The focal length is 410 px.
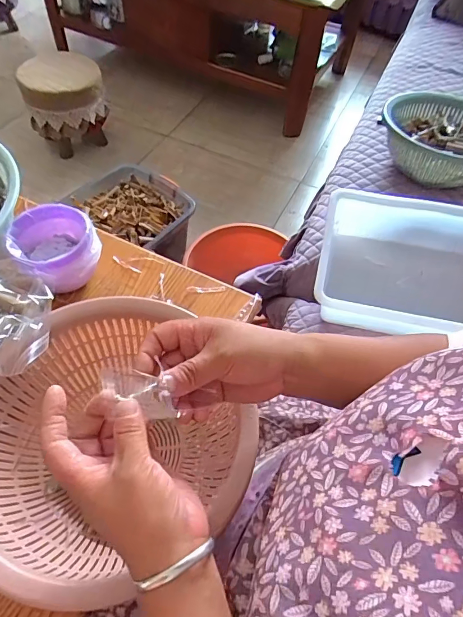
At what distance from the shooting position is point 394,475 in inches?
9.41

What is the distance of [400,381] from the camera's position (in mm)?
298

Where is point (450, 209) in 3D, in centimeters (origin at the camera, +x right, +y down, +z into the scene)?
(38.2, -17.3, 71.0)

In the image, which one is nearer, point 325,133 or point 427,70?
point 427,70

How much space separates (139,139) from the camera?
1.683 metres

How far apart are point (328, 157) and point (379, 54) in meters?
0.852

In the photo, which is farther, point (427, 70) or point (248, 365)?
point (427, 70)

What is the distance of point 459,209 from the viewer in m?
0.704

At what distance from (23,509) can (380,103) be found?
118.2 cm

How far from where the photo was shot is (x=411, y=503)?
0.718 ft

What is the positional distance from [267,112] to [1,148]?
135.8 cm

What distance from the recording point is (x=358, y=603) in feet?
0.645

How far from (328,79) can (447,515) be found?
204.1cm

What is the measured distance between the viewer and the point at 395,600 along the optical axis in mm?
190

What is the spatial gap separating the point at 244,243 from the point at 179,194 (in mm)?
246

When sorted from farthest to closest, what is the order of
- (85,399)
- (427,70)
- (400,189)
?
(427,70)
(400,189)
(85,399)

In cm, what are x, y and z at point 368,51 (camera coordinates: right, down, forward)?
(67.1, -125.5, 200.0)

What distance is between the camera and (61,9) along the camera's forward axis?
180.0 cm

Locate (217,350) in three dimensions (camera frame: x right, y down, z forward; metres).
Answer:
(-0.011, 0.033, 0.327)

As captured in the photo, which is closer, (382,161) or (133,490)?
(133,490)

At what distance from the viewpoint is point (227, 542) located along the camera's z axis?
1.245 ft

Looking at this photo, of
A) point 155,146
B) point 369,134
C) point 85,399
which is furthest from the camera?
point 155,146

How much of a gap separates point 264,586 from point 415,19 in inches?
66.27
